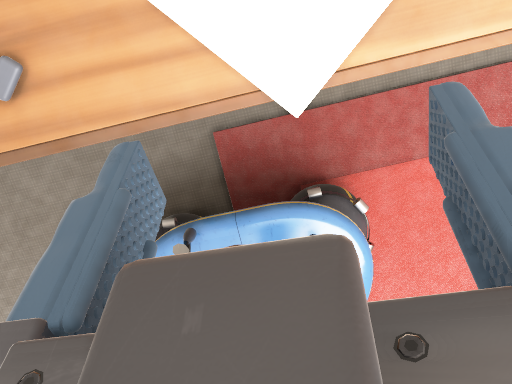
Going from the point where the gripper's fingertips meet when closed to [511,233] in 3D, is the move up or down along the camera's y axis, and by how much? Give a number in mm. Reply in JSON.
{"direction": "down", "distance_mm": 23}

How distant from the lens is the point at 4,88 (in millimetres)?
477

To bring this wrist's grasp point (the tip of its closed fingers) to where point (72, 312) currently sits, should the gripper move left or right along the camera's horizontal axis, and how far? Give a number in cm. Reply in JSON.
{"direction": "left", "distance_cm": 5.0}

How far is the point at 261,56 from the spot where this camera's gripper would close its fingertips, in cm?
34.0

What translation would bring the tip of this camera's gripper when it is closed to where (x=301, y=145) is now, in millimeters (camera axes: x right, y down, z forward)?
(114, -112, 1087)

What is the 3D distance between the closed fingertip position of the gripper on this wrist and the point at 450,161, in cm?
5.4

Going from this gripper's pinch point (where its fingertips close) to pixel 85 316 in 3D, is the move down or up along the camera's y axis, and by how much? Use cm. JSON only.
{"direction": "down", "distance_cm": 4.3}

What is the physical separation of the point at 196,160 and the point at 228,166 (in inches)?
3.62

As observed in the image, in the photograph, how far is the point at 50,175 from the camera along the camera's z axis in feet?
4.240

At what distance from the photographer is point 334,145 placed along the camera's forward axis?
4.081 feet

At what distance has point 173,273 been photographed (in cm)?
5.6

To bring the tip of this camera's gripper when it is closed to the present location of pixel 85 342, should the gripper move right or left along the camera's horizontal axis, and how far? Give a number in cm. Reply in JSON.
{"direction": "left", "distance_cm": 3.9}

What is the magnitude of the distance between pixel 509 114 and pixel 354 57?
93.4cm

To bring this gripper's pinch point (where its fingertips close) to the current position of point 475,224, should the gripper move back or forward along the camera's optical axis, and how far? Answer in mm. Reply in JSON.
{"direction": "back", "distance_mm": 43}

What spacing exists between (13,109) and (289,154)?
0.836m

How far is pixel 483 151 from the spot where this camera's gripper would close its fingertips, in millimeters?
65

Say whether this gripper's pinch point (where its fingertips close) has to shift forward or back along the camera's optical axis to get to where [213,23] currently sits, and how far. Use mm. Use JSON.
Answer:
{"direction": "forward", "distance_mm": 307}

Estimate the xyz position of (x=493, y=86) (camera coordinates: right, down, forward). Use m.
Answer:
(0.618, -0.275, 1.191)

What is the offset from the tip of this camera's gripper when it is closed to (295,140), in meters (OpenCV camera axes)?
(0.097, -0.125, 1.083)

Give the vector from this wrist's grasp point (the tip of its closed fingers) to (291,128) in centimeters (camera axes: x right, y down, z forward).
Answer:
(8.6, -15.6, 107.3)
